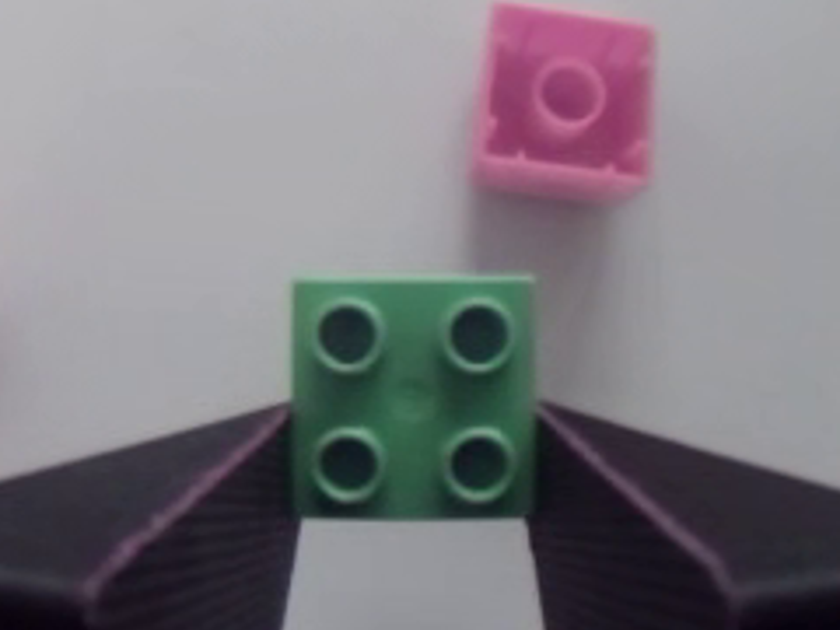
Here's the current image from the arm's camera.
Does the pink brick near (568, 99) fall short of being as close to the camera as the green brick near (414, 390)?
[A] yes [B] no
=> A
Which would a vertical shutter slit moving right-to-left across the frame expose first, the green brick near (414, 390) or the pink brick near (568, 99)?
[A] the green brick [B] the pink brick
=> B
